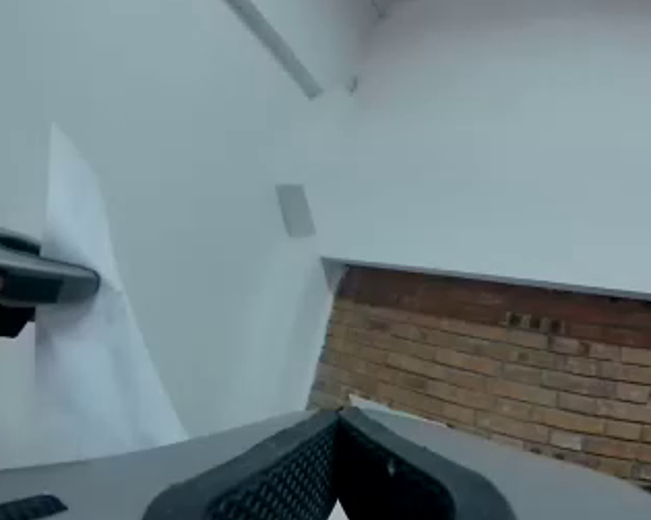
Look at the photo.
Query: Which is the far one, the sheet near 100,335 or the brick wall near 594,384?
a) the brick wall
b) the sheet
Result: a
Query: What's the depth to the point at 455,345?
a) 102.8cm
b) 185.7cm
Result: a
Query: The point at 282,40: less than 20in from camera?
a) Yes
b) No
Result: b
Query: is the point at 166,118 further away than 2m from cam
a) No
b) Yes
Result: a
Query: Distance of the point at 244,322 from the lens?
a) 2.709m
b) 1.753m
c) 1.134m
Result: c
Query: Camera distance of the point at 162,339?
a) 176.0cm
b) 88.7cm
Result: b
